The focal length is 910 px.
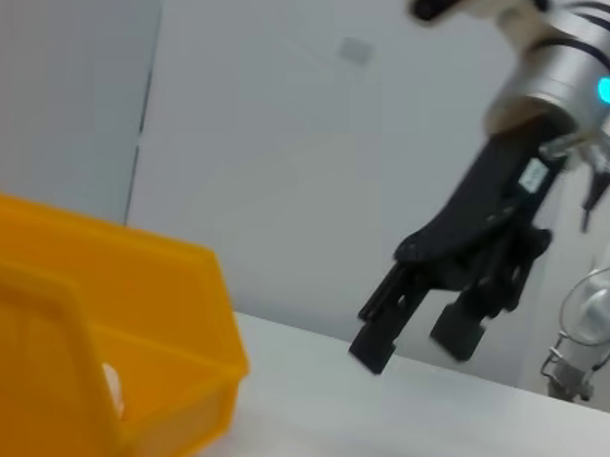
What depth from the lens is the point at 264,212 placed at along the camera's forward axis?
2.900 feet

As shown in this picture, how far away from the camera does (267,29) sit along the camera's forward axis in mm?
863

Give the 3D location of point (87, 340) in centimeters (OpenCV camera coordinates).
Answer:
(-9.3, 4.8, 38.7)

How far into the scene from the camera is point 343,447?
0.592 metres

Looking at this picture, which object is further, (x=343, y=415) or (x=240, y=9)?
(x=240, y=9)

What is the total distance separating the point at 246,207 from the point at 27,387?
0.499 metres

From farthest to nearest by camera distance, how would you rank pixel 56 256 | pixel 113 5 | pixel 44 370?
pixel 113 5, pixel 56 256, pixel 44 370

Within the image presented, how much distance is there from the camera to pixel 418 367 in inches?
31.71

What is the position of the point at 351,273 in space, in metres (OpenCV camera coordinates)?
(0.044, 0.043, 0.874)

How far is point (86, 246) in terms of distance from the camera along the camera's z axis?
53.4 cm

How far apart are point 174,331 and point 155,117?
0.420 meters

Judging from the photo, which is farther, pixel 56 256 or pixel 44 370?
pixel 56 256

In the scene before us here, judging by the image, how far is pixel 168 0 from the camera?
2.880 feet

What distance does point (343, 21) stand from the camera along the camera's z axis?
2.780 feet

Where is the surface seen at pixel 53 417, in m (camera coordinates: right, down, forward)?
(-0.111, 0.084, 0.398)

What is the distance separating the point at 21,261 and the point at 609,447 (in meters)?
0.446

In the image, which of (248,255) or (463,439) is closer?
(463,439)

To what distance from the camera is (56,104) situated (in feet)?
2.406

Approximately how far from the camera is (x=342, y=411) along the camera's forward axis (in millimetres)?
658

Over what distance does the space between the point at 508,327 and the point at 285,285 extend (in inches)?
8.20

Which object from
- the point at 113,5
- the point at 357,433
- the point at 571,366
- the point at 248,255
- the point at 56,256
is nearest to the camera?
the point at 56,256

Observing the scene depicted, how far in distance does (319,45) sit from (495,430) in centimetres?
38.1

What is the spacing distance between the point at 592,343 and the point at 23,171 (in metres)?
1.509
